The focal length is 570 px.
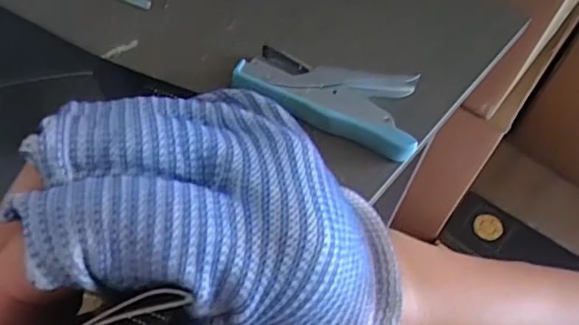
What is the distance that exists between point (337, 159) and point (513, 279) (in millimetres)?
239

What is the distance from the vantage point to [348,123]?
1.421ft

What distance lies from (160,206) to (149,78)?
0.385m

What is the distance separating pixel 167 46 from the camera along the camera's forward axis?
1.604ft

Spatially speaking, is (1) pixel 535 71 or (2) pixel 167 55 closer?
(2) pixel 167 55

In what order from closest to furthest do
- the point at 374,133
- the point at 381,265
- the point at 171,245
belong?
the point at 171,245, the point at 381,265, the point at 374,133

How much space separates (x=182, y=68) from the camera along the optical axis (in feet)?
1.564

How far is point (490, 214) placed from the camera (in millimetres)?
1114

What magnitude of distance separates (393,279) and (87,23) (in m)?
0.426

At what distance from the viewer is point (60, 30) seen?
48.9cm

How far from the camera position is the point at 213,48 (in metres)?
0.485

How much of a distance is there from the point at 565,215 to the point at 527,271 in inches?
43.88

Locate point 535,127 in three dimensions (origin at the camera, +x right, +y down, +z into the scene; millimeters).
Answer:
(597, -85, 1376)

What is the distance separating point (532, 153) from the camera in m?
1.402

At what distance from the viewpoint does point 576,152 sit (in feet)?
4.352

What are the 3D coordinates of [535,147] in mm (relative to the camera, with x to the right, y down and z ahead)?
(602, -37, 1391)

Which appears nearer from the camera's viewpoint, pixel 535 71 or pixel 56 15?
pixel 56 15

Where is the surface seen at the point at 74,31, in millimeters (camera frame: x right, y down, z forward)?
(-186, -113, 489)

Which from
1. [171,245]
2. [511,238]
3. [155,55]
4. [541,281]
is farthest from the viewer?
[511,238]

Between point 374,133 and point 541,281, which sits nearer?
point 541,281

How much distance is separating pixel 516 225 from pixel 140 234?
1.084 m

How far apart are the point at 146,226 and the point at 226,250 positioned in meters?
0.015

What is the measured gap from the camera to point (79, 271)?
0.101m
